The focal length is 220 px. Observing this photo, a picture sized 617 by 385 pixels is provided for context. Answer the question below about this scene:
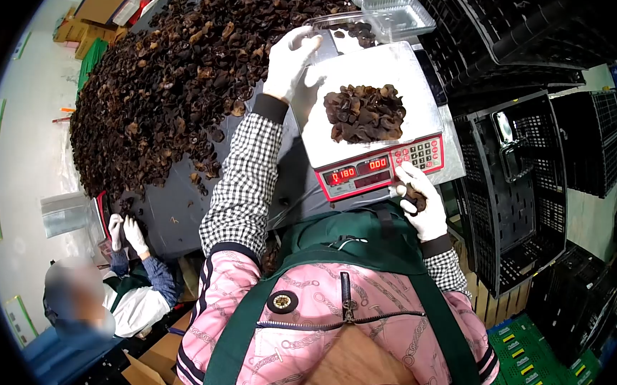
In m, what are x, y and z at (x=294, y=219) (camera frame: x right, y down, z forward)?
(-0.038, 0.072, 0.584)

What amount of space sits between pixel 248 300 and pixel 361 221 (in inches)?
11.69

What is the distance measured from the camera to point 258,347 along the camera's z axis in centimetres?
15.3

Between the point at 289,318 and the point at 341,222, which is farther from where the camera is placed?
the point at 341,222

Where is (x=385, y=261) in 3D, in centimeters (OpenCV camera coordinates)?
(10.1, 9.2, 26.7)

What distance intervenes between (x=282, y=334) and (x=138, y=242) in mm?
843

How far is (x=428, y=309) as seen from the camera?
0.194m

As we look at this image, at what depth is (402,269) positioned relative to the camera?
245 mm

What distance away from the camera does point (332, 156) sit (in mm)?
435

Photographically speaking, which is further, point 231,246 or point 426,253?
point 426,253

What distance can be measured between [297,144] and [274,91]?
0.244 meters

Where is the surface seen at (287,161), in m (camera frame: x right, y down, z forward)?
(-0.054, -0.079, 0.562)

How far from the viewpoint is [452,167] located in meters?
0.476

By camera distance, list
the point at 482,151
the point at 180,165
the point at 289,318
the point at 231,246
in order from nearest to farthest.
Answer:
the point at 289,318 < the point at 231,246 < the point at 482,151 < the point at 180,165

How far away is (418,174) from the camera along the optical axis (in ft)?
1.328

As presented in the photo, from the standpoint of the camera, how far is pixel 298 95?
0.481 m

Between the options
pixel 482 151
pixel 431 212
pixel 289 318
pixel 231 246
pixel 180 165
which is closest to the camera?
pixel 289 318

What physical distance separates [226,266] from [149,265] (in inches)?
27.31

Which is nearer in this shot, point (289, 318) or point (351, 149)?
point (289, 318)

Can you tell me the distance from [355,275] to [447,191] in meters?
1.129

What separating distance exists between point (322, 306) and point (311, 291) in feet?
0.066

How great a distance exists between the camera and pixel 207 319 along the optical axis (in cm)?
18.5

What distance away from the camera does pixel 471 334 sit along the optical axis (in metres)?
0.149
